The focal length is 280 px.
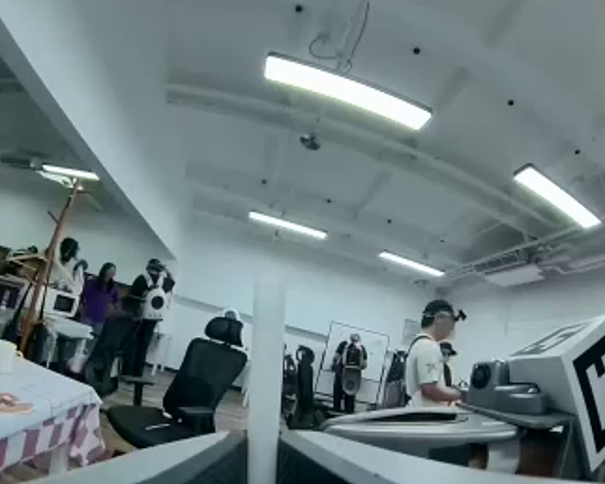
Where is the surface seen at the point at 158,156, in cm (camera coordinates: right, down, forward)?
(-170.5, -109.3, 318.1)

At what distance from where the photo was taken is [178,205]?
4.383 m

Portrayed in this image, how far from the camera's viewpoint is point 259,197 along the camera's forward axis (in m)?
4.611

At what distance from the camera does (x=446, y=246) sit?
16.561 feet

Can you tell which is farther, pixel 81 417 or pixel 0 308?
pixel 0 308

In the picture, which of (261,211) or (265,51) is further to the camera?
(261,211)

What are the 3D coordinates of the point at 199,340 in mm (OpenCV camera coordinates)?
(-740, 704, 1870)

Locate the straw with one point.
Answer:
[266,383]

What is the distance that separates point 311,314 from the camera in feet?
16.745

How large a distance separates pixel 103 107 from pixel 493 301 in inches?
243.43

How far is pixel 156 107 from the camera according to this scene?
9.206 feet

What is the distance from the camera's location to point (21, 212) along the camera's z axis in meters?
4.144

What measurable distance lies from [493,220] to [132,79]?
4794 mm

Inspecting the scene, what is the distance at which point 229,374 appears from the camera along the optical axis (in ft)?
5.409

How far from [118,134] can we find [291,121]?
1814 mm

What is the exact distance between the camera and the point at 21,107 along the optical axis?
306.6cm

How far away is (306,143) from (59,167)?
4186mm

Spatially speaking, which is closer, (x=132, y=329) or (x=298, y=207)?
(x=132, y=329)
